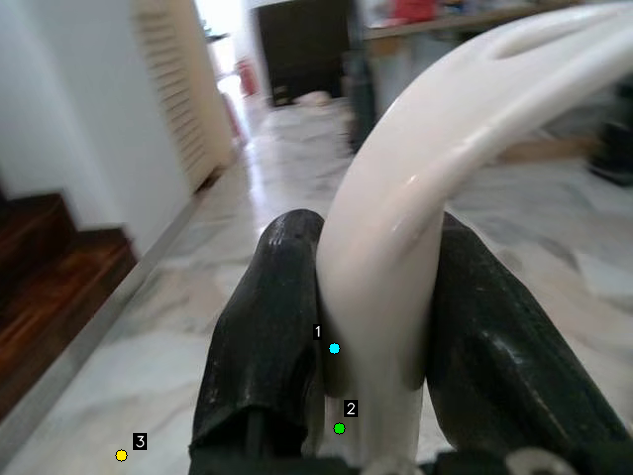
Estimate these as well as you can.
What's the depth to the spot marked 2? I'd estimate 75 mm.
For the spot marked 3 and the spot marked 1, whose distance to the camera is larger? Farther: the spot marked 3
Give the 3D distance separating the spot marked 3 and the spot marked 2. 1044 mm
